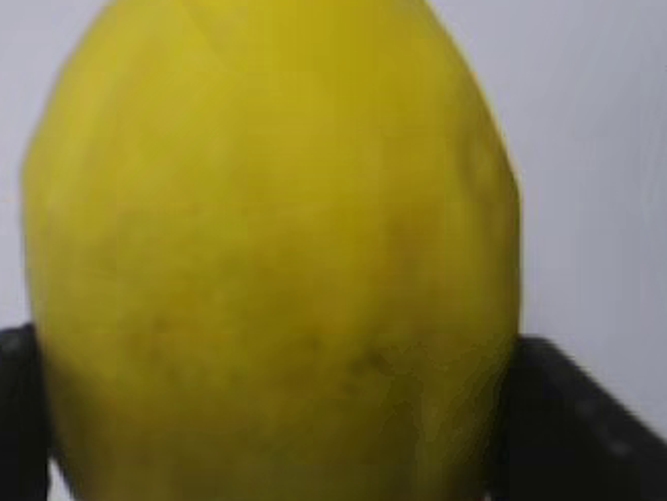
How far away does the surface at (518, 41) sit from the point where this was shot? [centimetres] 34.5
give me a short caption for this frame Blurry close-up of a yellow object between dark gripper fingers
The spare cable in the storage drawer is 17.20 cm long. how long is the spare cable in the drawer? 17.20 cm
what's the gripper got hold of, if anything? It looks to be holding a rounded yellow object, maybe a fruit, between its dark fingers.
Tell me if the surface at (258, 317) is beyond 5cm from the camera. yes
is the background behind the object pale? Yes, it's a plain light grey.
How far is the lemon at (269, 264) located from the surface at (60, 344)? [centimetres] 2.7
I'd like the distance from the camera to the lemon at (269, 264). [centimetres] 9.4
